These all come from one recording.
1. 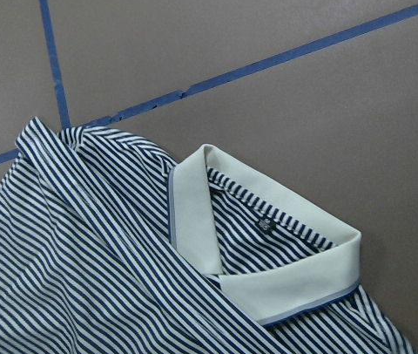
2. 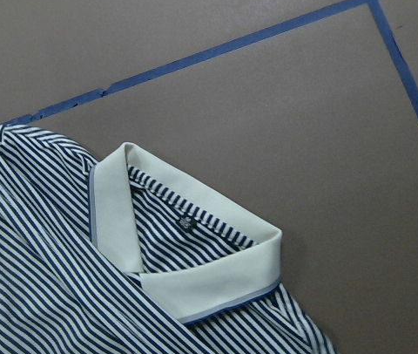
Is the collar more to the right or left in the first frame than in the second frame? right
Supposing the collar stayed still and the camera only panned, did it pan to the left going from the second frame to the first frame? yes
